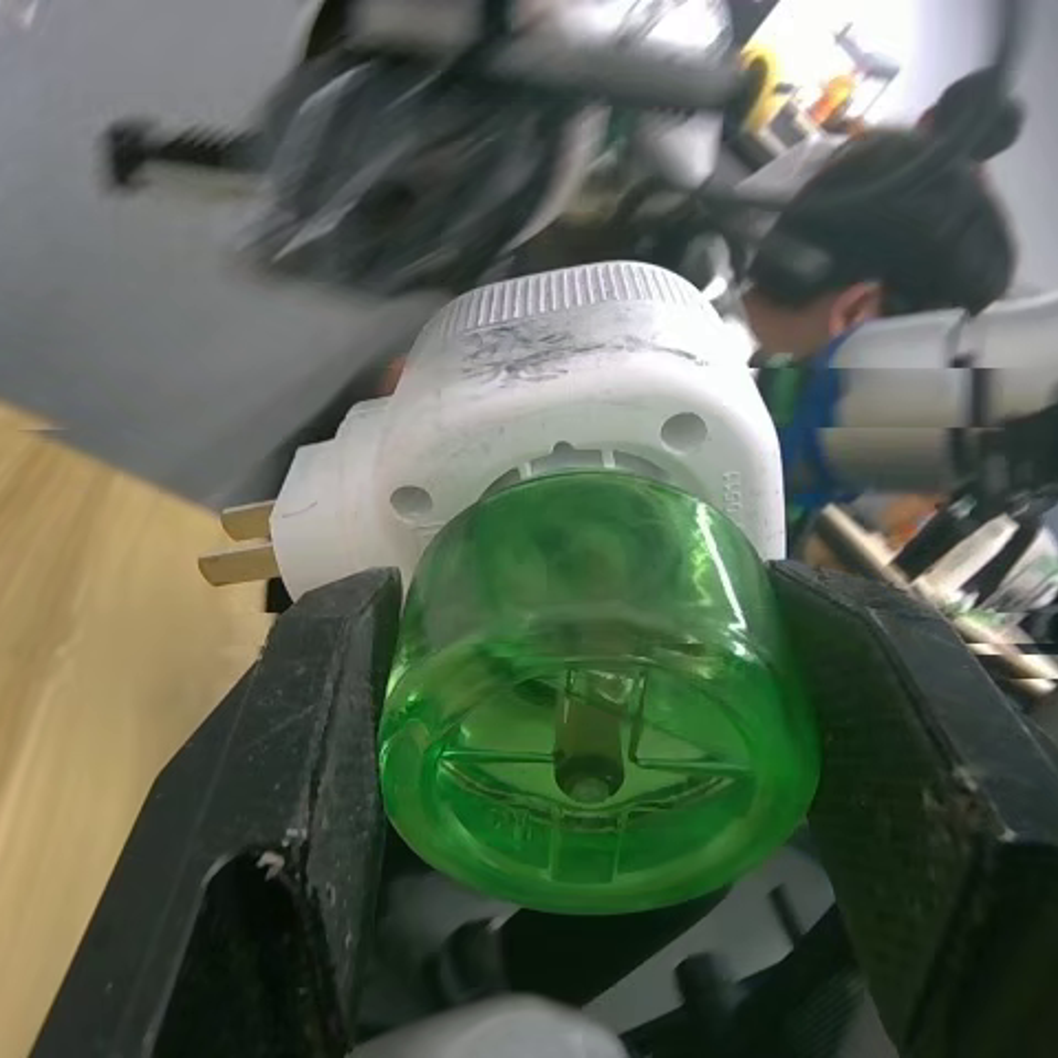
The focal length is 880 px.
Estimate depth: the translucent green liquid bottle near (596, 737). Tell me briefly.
Its depth is about 8.3 cm.

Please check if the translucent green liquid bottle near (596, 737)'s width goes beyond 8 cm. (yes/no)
no

